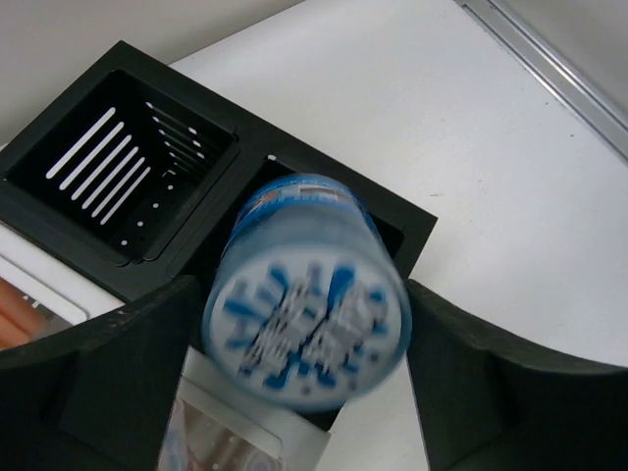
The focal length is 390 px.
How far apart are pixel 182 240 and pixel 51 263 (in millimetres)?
54

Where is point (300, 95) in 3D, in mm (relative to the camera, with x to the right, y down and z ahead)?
(-9, -134, 351)

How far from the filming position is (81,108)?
0.19m

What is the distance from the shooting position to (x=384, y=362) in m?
0.11

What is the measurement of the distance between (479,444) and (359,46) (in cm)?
37.8

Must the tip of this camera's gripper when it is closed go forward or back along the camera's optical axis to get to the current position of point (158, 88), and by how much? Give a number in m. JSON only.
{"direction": "forward", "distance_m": 0.041}

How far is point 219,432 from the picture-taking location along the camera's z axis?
153mm

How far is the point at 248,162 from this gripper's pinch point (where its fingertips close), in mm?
67

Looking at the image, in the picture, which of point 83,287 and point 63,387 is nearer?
point 63,387

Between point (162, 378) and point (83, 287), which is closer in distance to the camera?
point (162, 378)

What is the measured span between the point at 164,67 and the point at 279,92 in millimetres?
167

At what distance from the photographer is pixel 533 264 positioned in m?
0.32

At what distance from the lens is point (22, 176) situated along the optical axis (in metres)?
0.18

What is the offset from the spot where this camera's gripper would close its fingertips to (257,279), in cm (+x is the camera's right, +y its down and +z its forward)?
(-0.8, -0.7, -5.0)

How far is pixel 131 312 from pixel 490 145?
1.133 ft

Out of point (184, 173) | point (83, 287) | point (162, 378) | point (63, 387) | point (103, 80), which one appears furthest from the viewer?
point (184, 173)

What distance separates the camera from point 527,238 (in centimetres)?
32.5

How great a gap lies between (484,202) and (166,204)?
0.26m

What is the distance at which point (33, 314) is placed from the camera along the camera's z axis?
17.9 cm

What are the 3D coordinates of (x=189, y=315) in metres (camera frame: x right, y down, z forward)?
(-0.045, 0.028, 0.143)

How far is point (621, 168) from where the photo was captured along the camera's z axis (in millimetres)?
357

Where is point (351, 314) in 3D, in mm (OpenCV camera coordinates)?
(11, 19, 103)

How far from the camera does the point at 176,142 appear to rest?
0.23 meters

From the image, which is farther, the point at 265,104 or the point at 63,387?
the point at 265,104

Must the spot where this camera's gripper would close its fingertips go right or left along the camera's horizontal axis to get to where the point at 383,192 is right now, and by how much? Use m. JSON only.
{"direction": "right", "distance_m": 0.040}

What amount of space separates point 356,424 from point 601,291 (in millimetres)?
232

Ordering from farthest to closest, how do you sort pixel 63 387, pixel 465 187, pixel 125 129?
1. pixel 465 187
2. pixel 125 129
3. pixel 63 387
